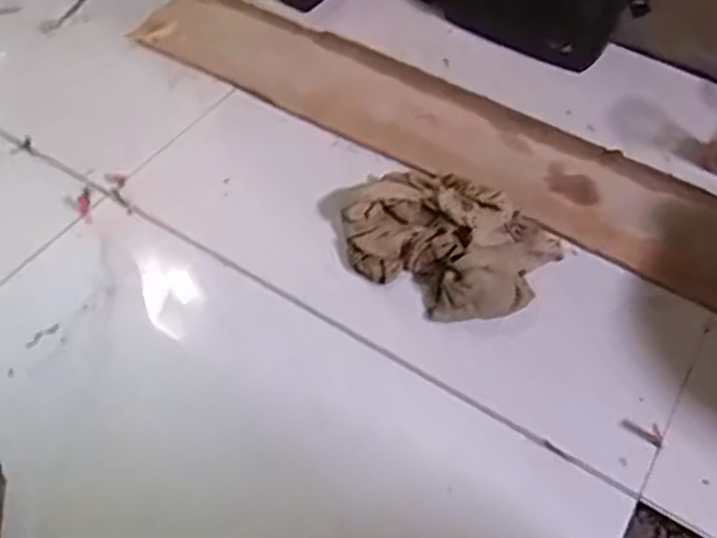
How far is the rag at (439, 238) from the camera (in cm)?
70.9
